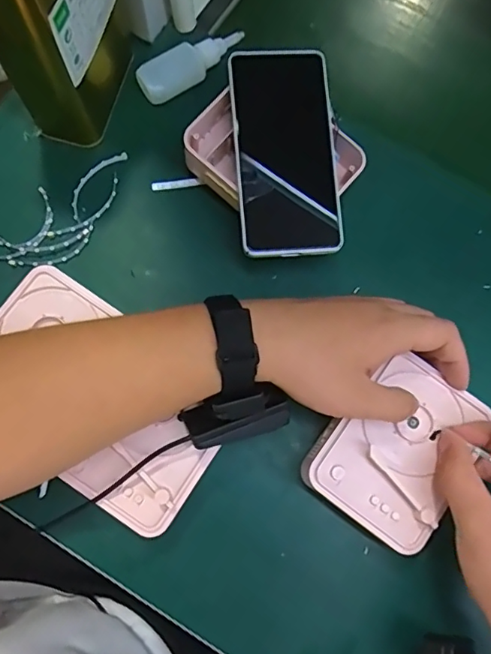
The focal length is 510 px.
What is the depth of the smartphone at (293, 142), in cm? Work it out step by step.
Edge pixels: (277, 50), (294, 256)
True size parallel to the image plane ≈ 16.3 cm
Apparent size = sqrt((294 - 277)^2 + (256 - 50)^2) = 207 px
Depth = focal length * true size / apparent size = 510 * 16.3 / 207 = 40.2 cm
